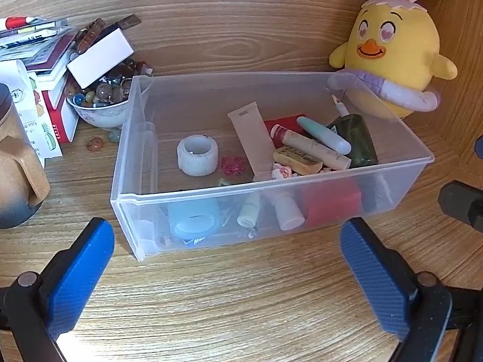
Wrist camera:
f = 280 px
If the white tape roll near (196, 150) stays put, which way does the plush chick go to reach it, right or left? left
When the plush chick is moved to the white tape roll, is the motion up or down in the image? down
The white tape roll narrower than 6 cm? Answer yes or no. yes
